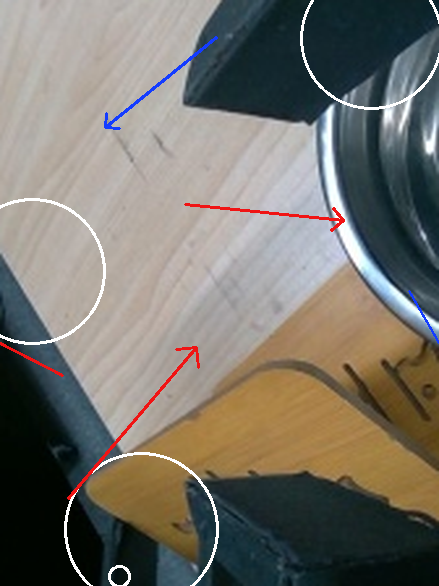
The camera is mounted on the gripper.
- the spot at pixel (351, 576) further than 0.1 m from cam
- Nope
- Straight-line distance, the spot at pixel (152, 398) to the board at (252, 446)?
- Approximately 0.159 m
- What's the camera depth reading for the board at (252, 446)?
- Approximately 0.181 m
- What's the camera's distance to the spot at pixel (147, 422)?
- Approximately 0.340 m
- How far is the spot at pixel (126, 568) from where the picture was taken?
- Approximately 0.239 m
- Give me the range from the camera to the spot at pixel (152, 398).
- Approximately 0.332 m
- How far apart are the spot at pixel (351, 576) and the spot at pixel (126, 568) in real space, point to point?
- Approximately 0.203 m
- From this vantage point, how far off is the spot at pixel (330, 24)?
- Approximately 0.082 m
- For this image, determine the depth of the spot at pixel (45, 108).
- Approximately 0.341 m
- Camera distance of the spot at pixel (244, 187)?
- Approximately 0.260 m
